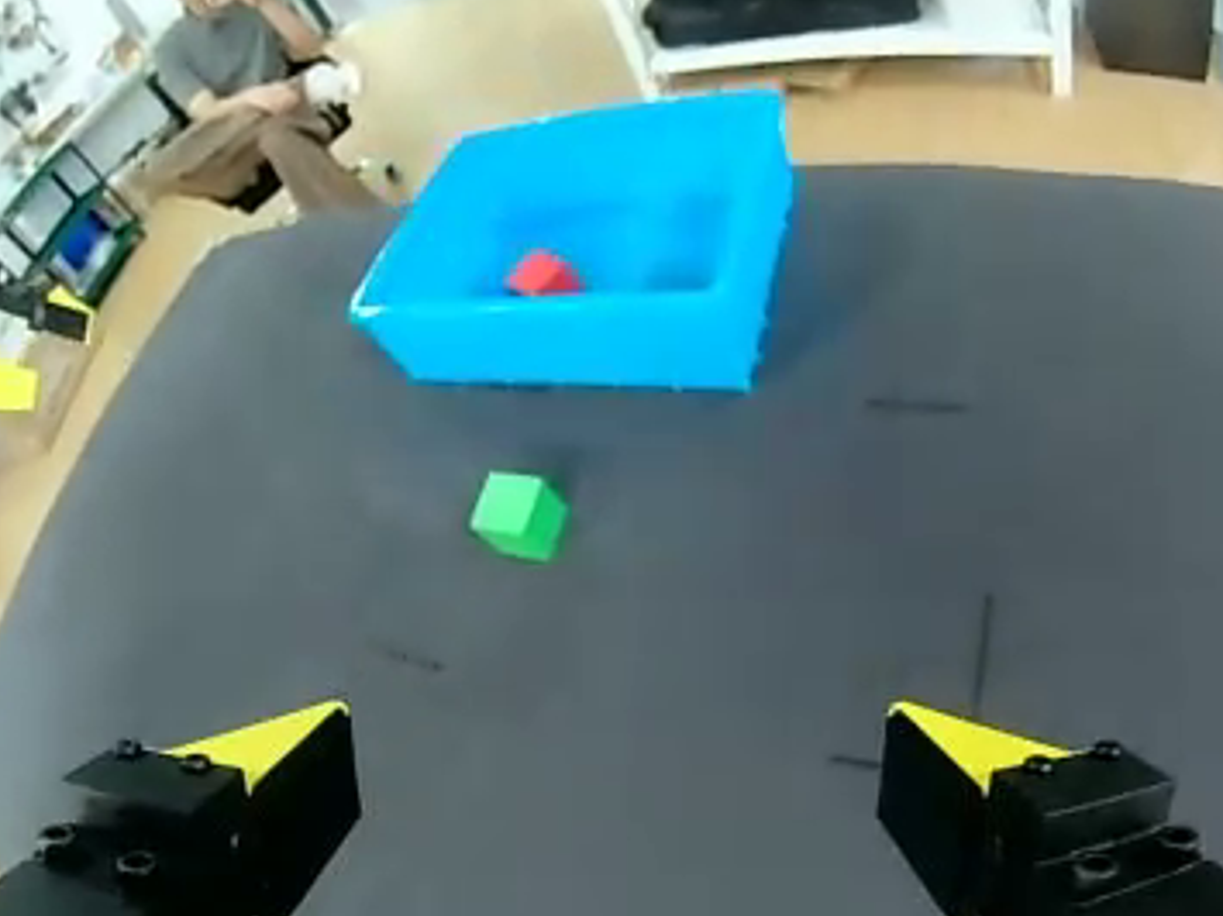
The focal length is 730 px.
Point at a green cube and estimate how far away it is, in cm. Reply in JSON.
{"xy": [518, 507], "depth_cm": 33.3}
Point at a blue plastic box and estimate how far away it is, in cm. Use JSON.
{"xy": [663, 198], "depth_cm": 45.0}
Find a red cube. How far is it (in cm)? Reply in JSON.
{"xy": [539, 273], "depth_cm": 41.0}
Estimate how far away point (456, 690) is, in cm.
32.7
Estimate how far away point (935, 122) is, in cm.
147.6
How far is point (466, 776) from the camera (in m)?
0.301
